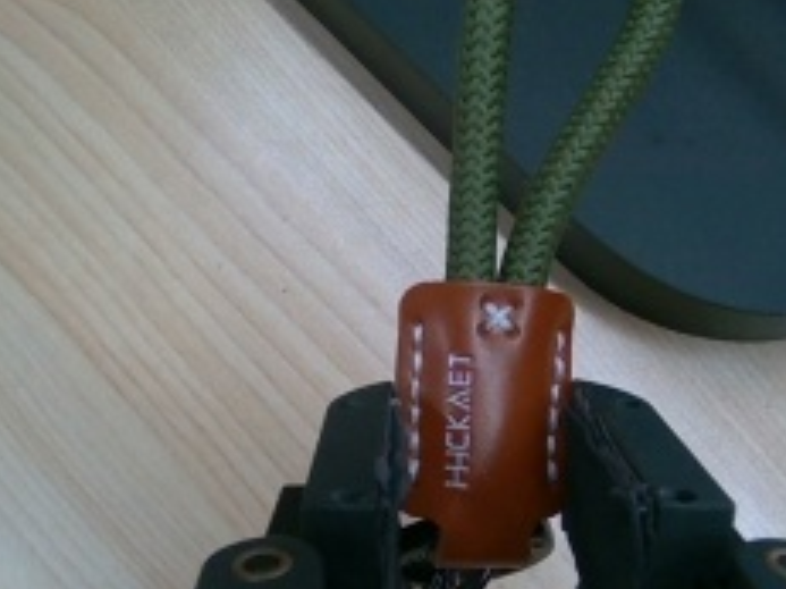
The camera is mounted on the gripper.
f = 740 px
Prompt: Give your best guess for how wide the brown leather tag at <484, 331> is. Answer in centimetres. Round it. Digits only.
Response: 2

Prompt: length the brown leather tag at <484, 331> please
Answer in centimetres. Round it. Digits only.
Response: 3

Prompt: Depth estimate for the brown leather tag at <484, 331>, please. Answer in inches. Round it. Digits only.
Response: 3

